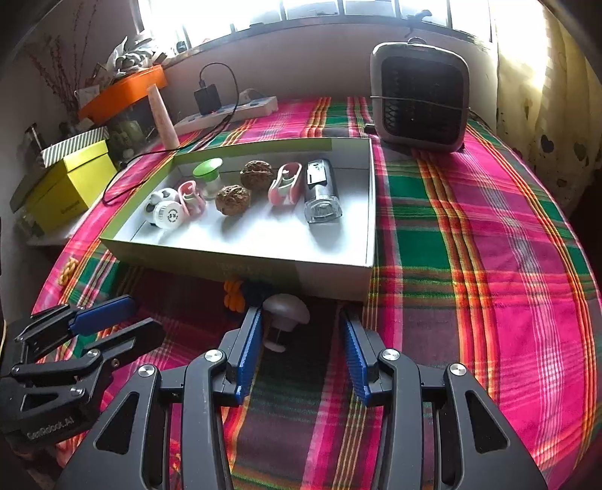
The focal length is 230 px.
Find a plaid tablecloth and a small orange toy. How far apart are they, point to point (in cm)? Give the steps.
Plaid tablecloth: at (470, 241), depth ≈ 14.4 cm
Small orange toy: at (231, 294), depth ≈ 12.9 cm
Gap across the image ≈ 17.5 cm
Depth gap = 14.4 - 12.9 = 1.5 cm
Distance = sqrt(gap across the image^2 + depth gap^2) = sqrt(17.5^2 + 1.5^2) = 17.6 cm
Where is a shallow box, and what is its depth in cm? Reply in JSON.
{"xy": [331, 277], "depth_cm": 11.7}
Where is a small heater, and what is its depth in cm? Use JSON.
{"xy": [420, 96], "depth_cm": 18.3}
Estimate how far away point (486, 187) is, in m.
0.180
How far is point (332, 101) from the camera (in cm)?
41.4
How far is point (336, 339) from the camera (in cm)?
12.1
